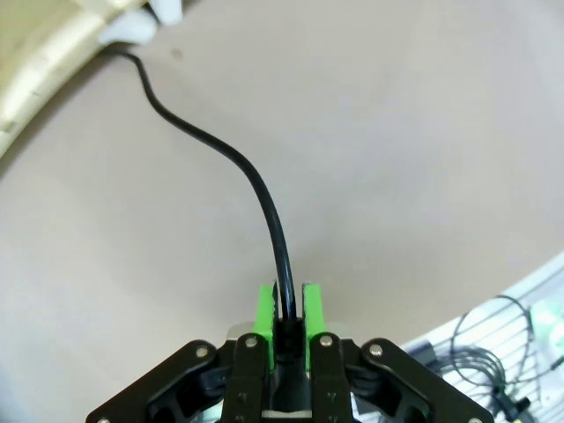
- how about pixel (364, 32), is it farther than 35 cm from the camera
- no
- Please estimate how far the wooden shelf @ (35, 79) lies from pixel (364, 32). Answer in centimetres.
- 33.7 cm
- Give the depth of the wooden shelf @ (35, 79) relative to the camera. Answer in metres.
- 0.240 m
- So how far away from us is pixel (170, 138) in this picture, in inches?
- 11.6 in
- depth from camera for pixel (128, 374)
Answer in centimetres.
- 33.4 cm
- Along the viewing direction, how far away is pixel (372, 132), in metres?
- 0.266 m
